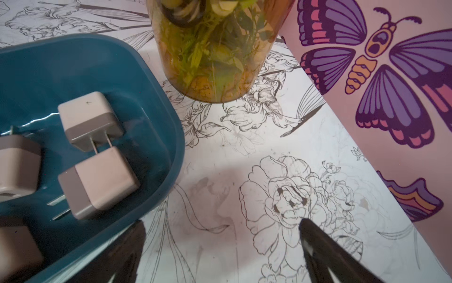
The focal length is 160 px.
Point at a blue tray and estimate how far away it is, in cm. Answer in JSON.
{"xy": [50, 71], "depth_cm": 15.2}
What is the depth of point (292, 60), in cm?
29.0
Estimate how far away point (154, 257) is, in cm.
14.0
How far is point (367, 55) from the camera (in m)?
0.23
